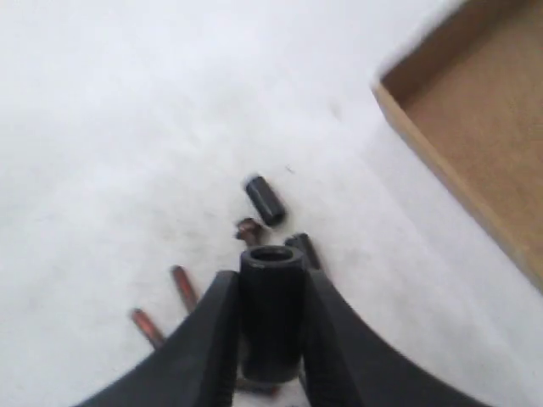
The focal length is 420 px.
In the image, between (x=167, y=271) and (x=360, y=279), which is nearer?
(x=360, y=279)

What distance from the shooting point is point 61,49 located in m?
0.328

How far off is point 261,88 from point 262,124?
0.024 m

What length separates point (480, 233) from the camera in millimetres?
221

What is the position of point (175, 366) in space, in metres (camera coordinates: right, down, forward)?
(-0.016, 0.031, 0.070)

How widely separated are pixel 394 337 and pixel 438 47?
0.155 metres

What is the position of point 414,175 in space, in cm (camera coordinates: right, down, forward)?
(8.1, -0.5, 23.5)

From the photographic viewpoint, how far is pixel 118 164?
0.299m

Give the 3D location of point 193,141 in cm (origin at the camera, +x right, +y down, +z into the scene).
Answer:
(-5.4, -3.0, 28.3)

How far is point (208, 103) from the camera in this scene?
0.283 meters

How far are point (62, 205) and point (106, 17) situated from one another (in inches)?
5.73

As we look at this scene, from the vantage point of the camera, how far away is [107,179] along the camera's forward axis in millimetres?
300

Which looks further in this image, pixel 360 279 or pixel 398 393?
pixel 360 279

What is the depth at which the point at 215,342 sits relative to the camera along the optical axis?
7.8cm

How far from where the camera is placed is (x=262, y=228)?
0.258 m

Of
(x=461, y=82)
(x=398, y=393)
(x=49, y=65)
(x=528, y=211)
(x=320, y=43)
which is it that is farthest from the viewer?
(x=49, y=65)

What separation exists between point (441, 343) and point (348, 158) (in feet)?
0.367

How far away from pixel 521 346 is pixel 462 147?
104 mm

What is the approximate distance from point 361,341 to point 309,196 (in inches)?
6.87

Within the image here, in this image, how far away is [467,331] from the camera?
21.5cm

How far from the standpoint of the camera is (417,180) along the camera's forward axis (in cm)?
23.5

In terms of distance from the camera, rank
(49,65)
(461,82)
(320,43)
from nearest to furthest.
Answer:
(461,82), (320,43), (49,65)

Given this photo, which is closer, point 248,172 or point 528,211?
point 528,211
